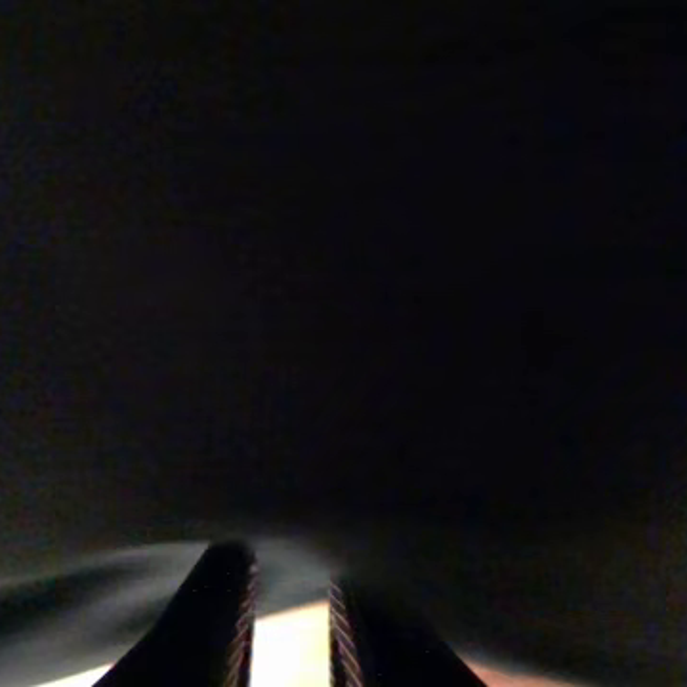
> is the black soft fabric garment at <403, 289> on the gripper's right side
yes
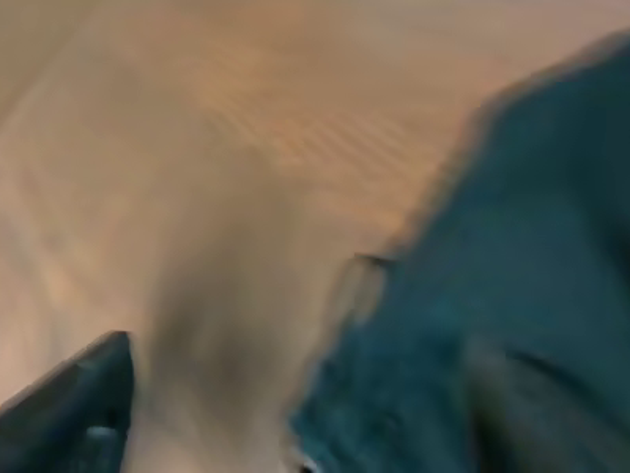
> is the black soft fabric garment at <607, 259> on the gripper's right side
yes
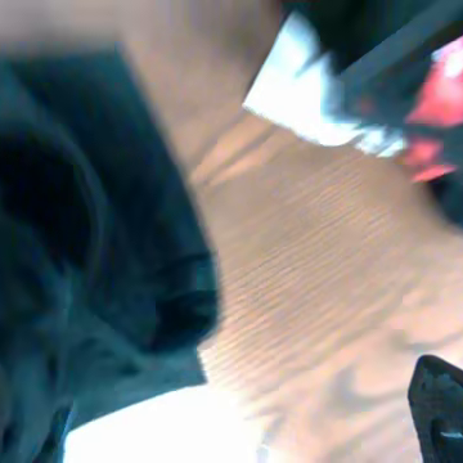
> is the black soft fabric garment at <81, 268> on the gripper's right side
no
